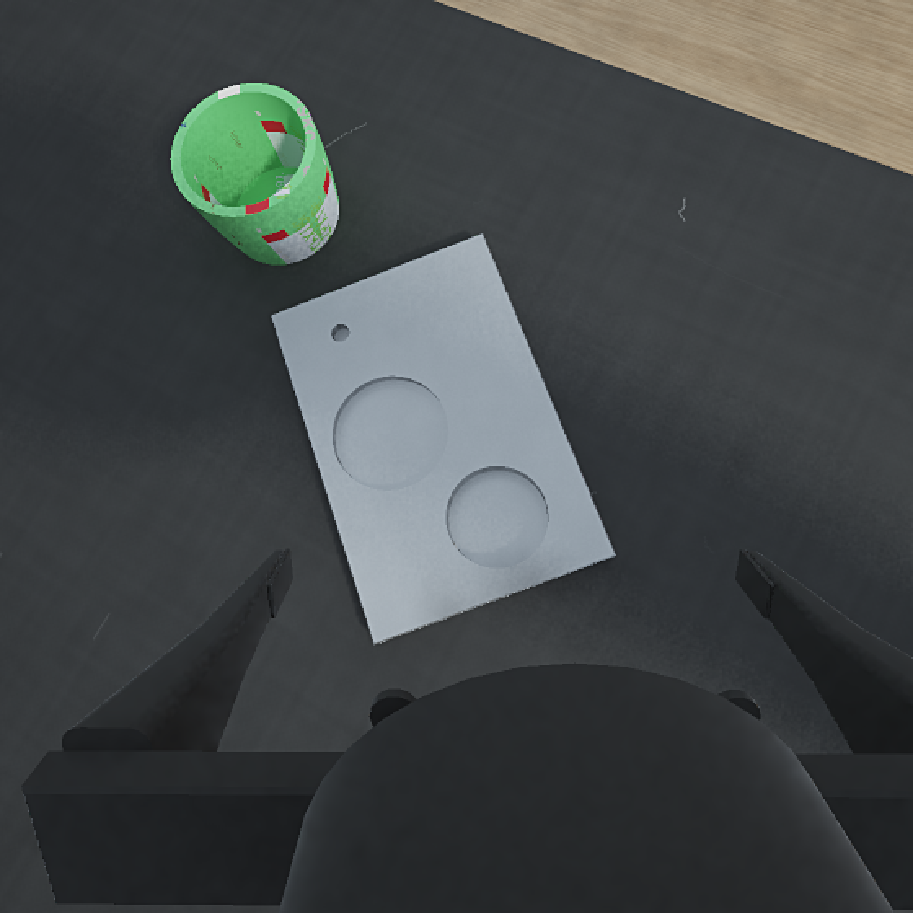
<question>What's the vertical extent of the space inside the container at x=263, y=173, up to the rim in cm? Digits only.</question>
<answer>4.1</answer>
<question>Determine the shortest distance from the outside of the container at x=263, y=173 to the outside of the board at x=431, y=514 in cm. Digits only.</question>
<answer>2.4</answer>
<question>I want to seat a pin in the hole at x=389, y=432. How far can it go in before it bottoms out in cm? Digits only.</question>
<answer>0.4</answer>
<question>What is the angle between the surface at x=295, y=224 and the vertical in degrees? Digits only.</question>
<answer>4</answer>
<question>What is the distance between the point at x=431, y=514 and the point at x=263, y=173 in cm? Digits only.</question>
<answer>17.4</answer>
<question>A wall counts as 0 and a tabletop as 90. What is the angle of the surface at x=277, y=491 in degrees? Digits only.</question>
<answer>90</answer>
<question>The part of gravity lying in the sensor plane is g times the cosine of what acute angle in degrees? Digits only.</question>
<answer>76</answer>
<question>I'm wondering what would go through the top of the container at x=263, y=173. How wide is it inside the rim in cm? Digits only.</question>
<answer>5.0</answer>
